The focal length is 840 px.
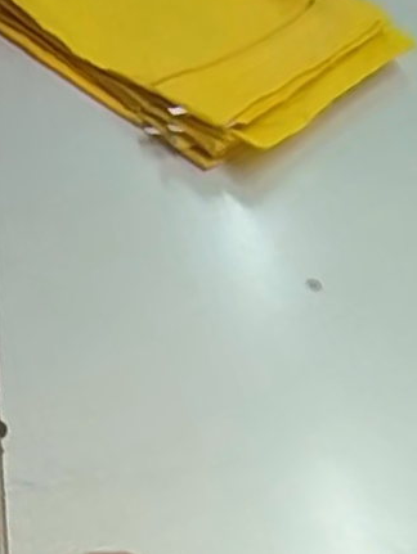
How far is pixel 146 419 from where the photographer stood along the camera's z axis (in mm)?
575

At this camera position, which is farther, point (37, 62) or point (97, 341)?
point (37, 62)

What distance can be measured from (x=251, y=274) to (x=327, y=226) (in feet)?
0.286

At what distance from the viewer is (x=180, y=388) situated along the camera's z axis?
59.8 cm

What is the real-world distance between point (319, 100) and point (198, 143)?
5.35 inches

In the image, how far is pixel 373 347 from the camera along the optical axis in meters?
0.642

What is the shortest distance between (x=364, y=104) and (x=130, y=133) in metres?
0.237

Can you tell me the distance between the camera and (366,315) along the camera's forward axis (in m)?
0.663

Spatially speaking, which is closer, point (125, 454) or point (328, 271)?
point (125, 454)

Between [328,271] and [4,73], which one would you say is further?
[4,73]

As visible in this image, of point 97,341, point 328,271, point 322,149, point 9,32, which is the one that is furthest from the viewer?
point 9,32

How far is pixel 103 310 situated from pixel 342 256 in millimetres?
203

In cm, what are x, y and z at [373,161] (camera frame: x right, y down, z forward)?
(15.2, -10.7, 77.2)

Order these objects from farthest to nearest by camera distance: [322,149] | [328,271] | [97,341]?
[322,149]
[328,271]
[97,341]

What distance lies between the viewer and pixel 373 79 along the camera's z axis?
857 mm

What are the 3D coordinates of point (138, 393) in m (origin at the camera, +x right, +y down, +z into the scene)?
(-0.049, 0.082, 0.587)

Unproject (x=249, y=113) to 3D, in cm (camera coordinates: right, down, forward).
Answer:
(3.7, -14.9, 75.7)

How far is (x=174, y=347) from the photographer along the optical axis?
2.038 feet

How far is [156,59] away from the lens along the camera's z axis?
0.950 meters

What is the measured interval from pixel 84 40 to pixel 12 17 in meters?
0.082

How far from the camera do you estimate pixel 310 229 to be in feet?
2.346

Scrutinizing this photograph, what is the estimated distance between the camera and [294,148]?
0.766m

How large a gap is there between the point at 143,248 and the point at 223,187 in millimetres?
106
